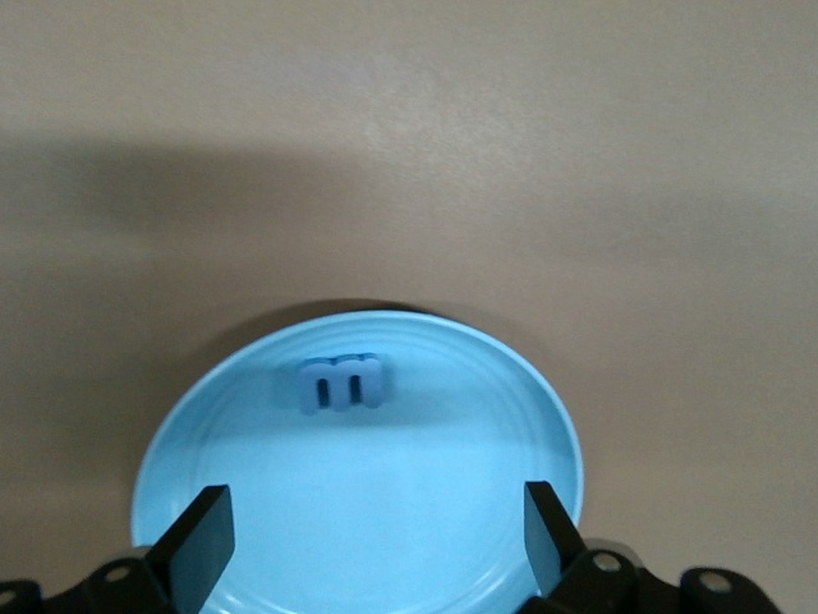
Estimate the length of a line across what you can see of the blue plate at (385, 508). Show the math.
Physical size ≈ 18.6 cm
Edges: (143, 462), (580, 462)
Size in pixels = 580 - 143 = 437 px
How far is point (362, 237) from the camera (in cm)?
20.6
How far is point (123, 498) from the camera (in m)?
0.22
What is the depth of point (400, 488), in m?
0.24
